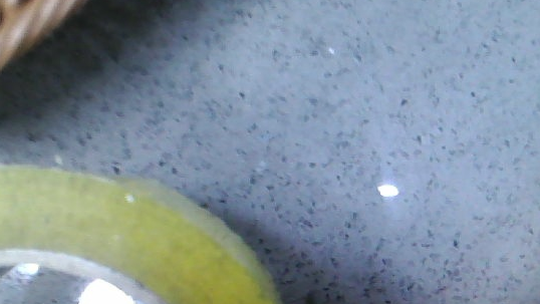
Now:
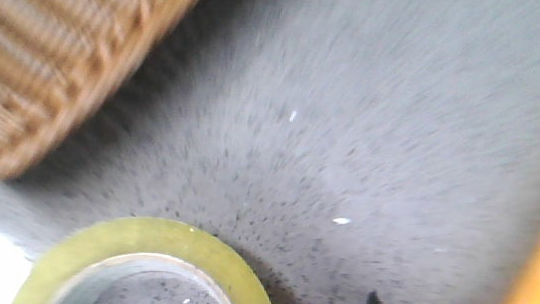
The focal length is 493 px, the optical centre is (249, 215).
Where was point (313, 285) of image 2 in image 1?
[345, 272]
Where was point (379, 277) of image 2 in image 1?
[431, 265]
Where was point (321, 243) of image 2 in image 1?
[359, 218]
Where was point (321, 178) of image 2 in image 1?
[363, 133]
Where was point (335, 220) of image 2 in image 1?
[379, 188]
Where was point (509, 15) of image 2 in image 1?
out of view
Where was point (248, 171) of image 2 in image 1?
[269, 120]
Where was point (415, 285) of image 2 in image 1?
[476, 278]
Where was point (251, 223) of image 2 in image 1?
[269, 187]
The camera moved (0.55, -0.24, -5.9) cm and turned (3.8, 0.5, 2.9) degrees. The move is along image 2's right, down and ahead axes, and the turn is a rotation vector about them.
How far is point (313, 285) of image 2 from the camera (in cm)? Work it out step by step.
Same point in image 1: (345, 272)
Lens distortion: small
Corrected for the turn = (345, 272) rotated by (-3.8, -0.5, -2.9) degrees = (345, 300)
Parallax in x = 345 - 313 = 32 px
Pixels from centre = 345 - 249 = 96 px
Depth = (focal length * move right - pixels from centre * move ahead) / parallax = (493 * 0.55 - 96 * (-5.9)) / 32 = (271.15 - (-566.4)) / 32 = 837.55 / 32 = 26.2 cm
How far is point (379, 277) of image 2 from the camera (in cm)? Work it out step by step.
Same point in image 1: (431, 265)
Lens distortion: small
Corrected for the turn = (431, 265) rotated by (-3.8, -0.5, -2.9) degrees = (431, 289)
Parallax in x = 431 - 379 = 52 px
Pixels from centre = 431 - 249 = 182 px
Depth = (focal length * move right - pixels from centre * move ahead) / parallax = (493 * 0.55 - 182 * (-5.9)) / 52 = (271.15 - (-1073.8)) / 52 = 1344.95 / 52 = 25.9 cm
